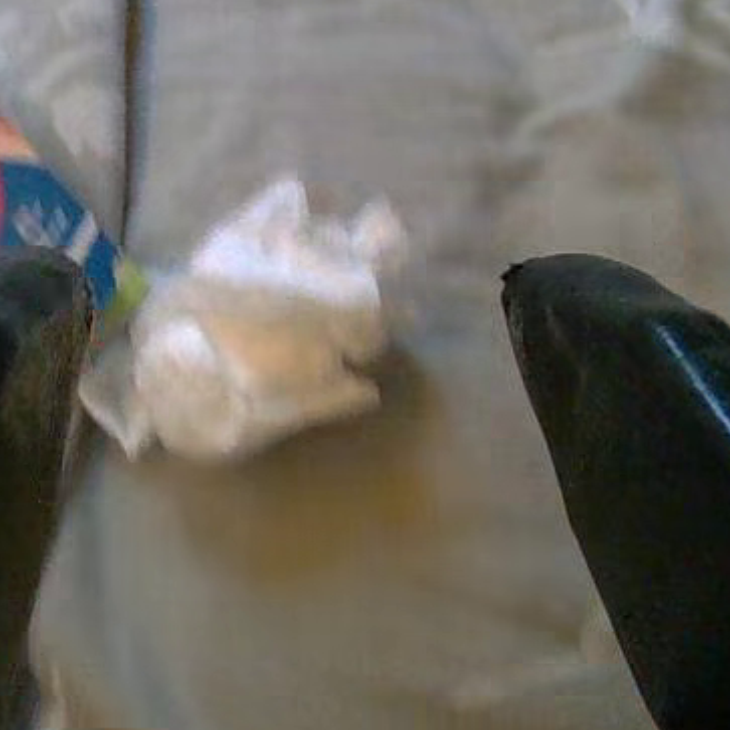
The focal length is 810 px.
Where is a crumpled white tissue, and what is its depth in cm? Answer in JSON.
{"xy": [258, 320], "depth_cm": 19.8}
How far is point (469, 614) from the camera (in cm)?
19.5
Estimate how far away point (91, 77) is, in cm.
29.2
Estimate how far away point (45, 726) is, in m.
0.19
